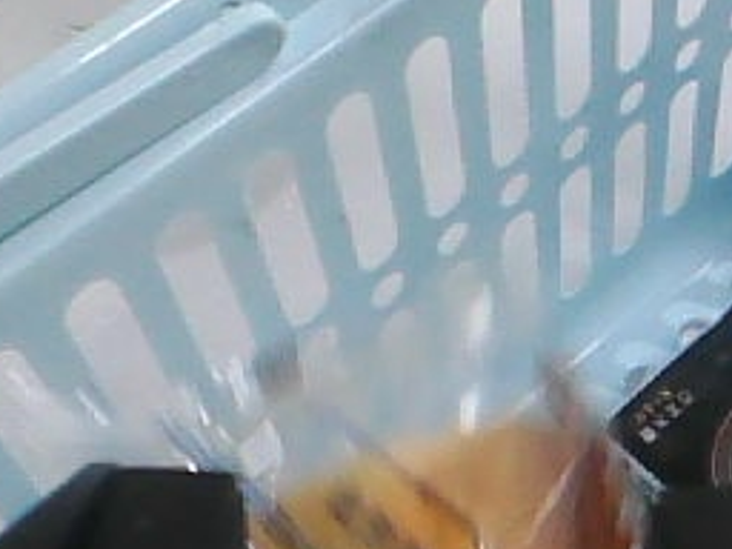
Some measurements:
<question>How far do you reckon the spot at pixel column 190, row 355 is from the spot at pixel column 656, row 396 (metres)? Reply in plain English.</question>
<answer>~0.13 metres</answer>
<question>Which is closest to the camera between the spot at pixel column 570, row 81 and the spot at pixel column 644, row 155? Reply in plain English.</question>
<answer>It looks like the spot at pixel column 570, row 81 is nearer.</answer>
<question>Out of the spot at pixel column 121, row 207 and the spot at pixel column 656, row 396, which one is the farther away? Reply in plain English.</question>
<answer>The spot at pixel column 656, row 396, it's more distant.</answer>
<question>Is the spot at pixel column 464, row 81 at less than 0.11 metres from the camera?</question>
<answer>No.</answer>
